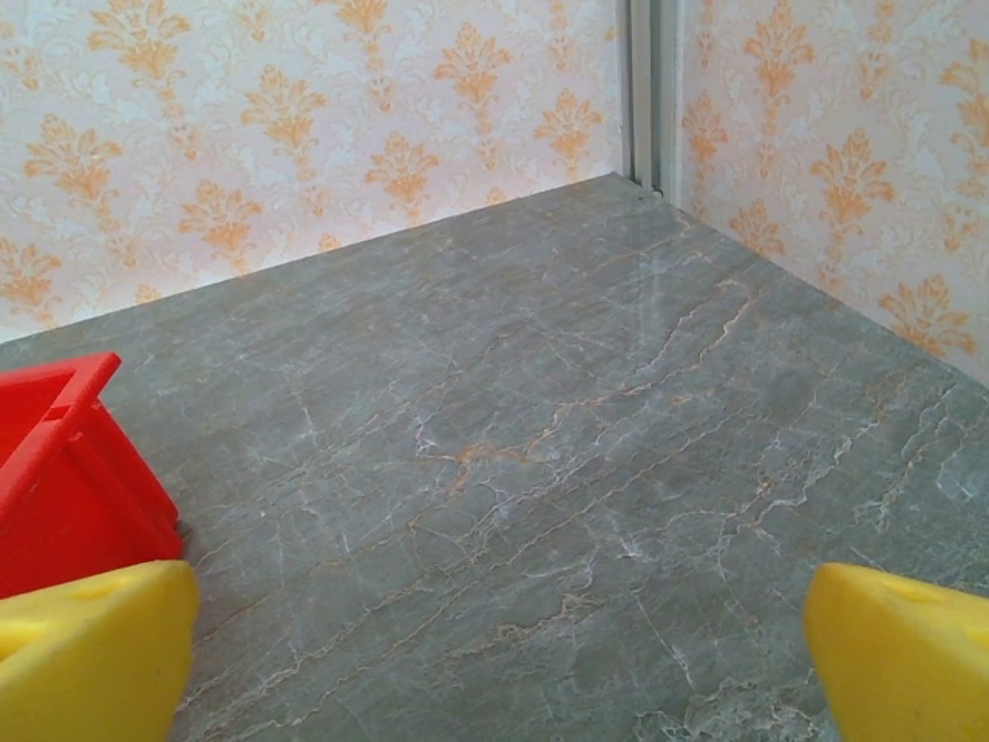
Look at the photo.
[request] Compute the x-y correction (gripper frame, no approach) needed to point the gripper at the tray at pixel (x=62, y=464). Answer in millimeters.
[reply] 133 millimeters left; 34 millimeters down.
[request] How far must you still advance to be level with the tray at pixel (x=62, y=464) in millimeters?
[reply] Roughly 81 millimeters.
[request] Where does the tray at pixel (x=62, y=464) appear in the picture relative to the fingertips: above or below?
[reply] Above.
